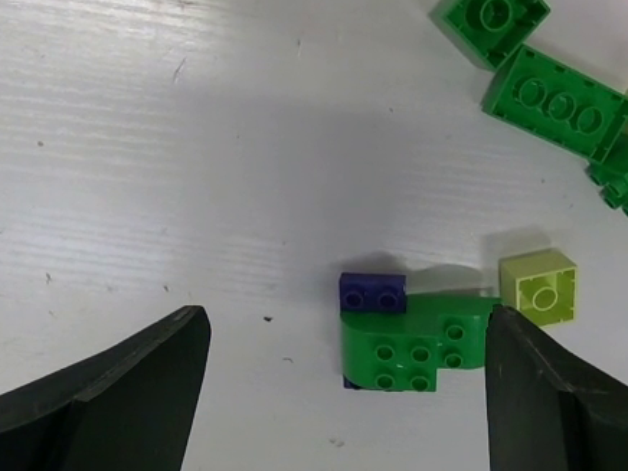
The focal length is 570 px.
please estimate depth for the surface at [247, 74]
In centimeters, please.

23.8cm.

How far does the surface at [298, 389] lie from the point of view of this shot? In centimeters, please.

29.9cm.

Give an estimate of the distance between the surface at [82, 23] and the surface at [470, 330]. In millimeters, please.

211mm.

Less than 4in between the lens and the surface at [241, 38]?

No.

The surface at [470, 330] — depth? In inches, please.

10.5in.

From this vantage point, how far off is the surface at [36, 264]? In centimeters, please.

25.9cm.

